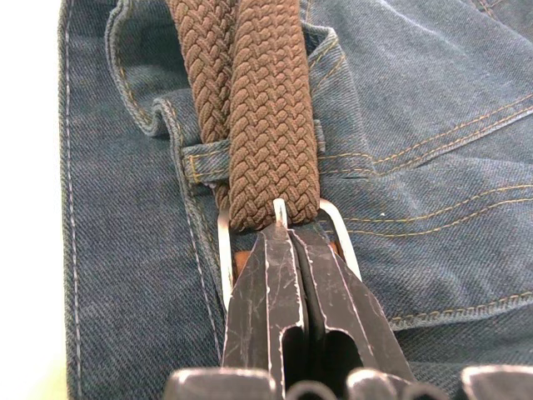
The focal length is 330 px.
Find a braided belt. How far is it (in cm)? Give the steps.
Location: (243, 49)
Endpoints: (198, 116), (310, 100)
Apparent span = √((310 − 198)² + (116 − 100)²) = 113 px
Physical span ≈ 3.7 cm
Depth = focal length × physical span ÷ apparent span = 330 × 3.7 ÷ 113 = 10.8 cm
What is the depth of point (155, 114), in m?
0.121
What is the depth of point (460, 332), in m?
0.095
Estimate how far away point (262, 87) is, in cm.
10.2
